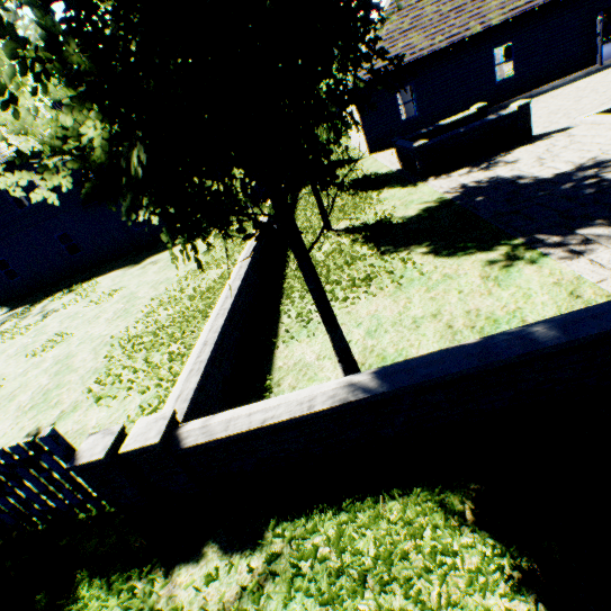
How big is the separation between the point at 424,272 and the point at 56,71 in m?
5.57

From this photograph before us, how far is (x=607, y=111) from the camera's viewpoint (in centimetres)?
1103

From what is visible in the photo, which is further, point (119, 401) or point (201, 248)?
point (201, 248)

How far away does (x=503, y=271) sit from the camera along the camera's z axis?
217 inches

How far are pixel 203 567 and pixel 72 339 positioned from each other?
1011 cm

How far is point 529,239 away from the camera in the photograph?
239 inches

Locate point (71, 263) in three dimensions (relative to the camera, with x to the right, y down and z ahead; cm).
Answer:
(-1539, -268, 2413)

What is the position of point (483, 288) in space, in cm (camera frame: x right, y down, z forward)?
(264, -24, 531)

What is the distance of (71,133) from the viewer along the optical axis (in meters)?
2.64

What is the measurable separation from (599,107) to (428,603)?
49.6 feet

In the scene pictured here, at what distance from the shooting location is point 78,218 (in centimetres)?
2280

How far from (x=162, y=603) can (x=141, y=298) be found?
34.5ft

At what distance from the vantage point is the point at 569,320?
294 cm

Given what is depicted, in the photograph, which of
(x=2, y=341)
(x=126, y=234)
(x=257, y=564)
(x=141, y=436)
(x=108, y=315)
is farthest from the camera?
(x=126, y=234)

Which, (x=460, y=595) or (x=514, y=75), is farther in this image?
(x=514, y=75)

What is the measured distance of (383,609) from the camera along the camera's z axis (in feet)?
7.56

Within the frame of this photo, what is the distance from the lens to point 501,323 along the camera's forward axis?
450cm

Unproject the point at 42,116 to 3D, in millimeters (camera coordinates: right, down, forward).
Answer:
(-1742, -1245, 2484)

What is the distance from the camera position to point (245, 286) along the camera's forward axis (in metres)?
7.55

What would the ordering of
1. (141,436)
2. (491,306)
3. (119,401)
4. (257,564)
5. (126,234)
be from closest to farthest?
(257,564)
(141,436)
(491,306)
(119,401)
(126,234)

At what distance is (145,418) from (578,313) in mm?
4183

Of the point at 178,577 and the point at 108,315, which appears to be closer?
the point at 178,577

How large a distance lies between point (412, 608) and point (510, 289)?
4.15m
